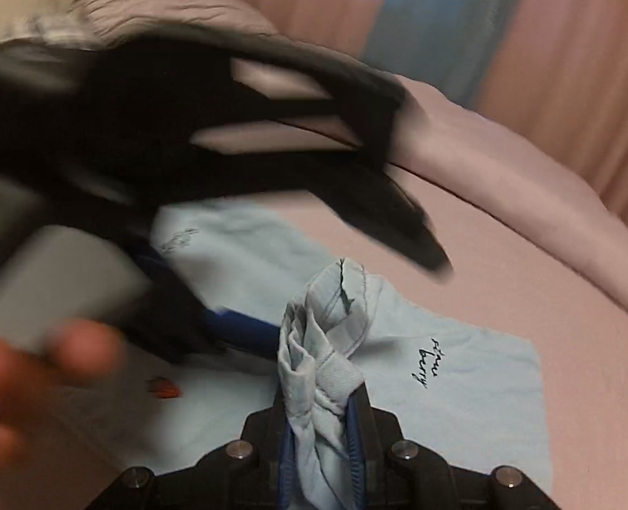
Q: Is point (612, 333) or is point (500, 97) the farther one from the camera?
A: Point (500, 97), it's more distant.
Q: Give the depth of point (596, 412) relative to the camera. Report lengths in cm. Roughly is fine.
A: Estimated at 20 cm.
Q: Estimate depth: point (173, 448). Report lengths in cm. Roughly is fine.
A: Around 12 cm.
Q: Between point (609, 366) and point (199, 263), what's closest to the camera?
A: That's point (199, 263).
